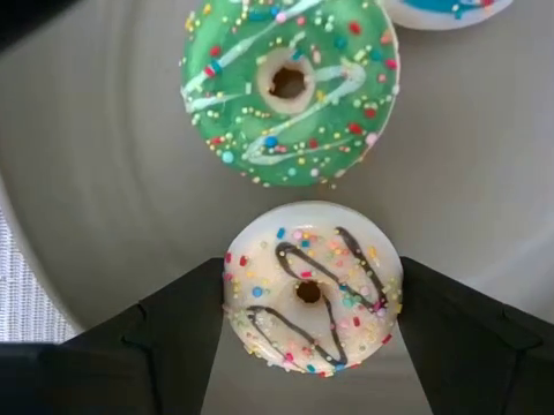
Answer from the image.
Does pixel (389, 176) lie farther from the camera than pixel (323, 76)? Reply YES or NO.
YES.
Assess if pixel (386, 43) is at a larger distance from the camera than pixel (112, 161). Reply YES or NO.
NO.
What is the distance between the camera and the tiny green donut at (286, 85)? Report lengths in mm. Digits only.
90
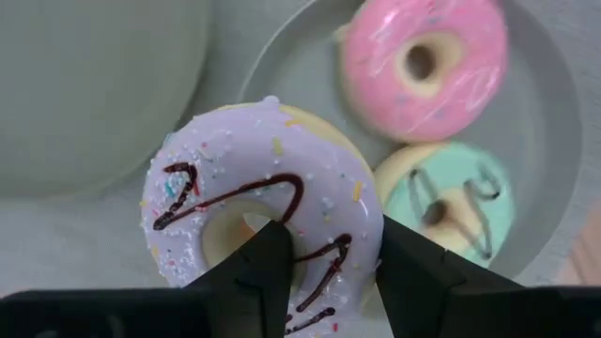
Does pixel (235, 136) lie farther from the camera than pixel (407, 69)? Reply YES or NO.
NO.
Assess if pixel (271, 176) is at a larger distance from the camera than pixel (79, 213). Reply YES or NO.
NO.
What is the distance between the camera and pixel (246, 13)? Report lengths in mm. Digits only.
176
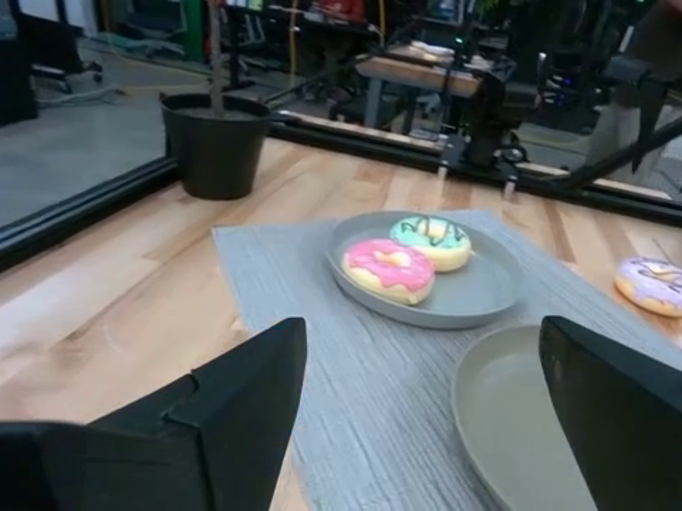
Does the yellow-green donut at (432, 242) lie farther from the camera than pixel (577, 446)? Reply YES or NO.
YES.
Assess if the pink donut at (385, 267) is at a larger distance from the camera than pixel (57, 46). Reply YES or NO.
NO.
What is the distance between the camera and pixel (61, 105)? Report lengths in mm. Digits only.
3797
